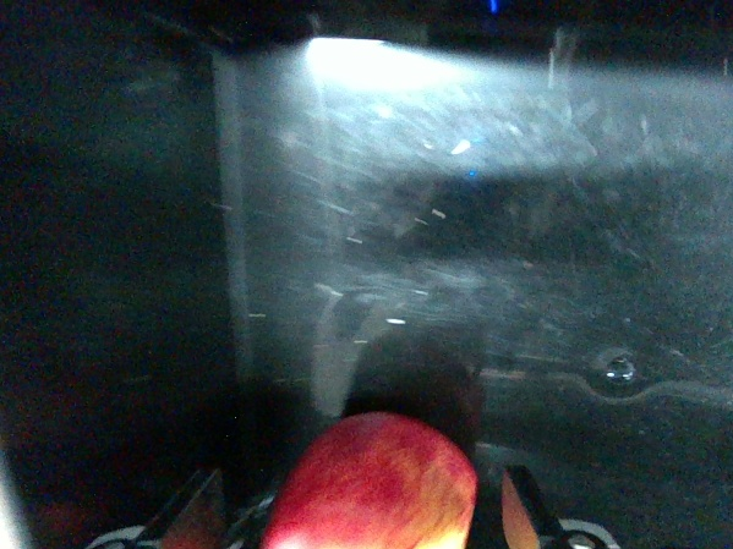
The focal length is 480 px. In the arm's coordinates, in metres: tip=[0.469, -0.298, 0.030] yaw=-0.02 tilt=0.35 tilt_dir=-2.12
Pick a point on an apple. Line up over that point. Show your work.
Apple: at (373, 484)
Where the gripper would land: (365, 477)
Offset right in the image ≈ 0.006 m
Offset up in the image ≈ 0.009 m
Image right, in the arm's axes = (cos(yaw), sin(yaw)) = (cos(-0.02), sin(-0.02)) = (1.000, -0.020)
Image up, in the arm's axes = (-sin(yaw), cos(yaw)) = (0.020, 1.000)
Move = offset right · image right + offset up · image up = 0.006 · (1.000, -0.020) + 0.009 · (0.020, 1.000) = (0.006, 0.009) m
New position = tip + move = (0.469, -0.298) + (0.006, 0.009) = (0.475, -0.289) m
Distance to move = √(0.006² + 0.009²) = 0.011 m
Lined up already (within 0.02 m)? 0.011 < 0.02, so yes
